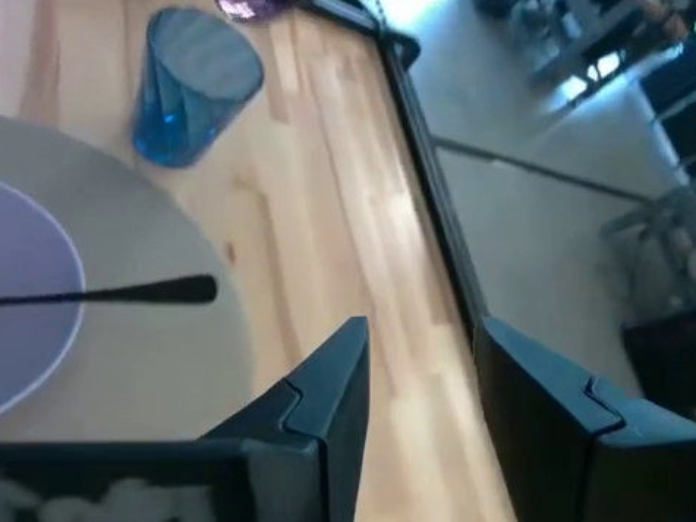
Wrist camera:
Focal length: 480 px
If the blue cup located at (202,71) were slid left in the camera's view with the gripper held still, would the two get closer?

No

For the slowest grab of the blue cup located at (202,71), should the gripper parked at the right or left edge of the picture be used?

Right

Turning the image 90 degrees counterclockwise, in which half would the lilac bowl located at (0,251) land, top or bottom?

Bottom

